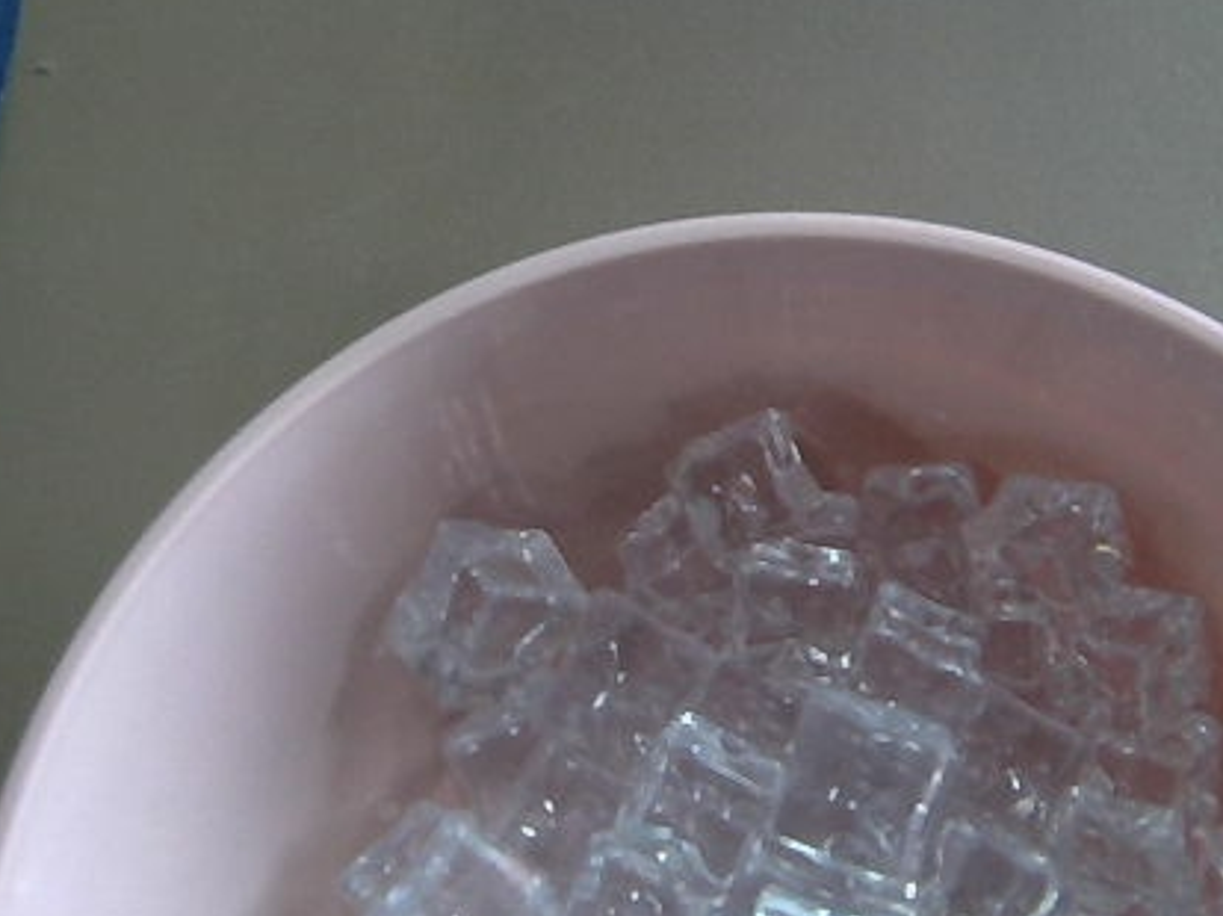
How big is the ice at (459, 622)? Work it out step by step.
True span ≈ 3.1 cm
Edge pixels: (412, 670), (546, 536)
Apparent span = √((546 − 412)² + (670 − 536)²) = 190 px
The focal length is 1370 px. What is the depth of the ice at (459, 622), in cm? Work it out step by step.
Depth = focal length × true span ÷ apparent span = 1370 × 3.1 ÷ 190 = 22.4 cm
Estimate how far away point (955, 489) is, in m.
0.23
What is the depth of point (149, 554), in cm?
17.3
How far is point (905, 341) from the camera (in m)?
0.20
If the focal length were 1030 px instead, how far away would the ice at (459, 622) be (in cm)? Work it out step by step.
Depth = focal length × true span ÷ apparent span = 1030 × 3.1 ÷ 190 = 16.8 cm
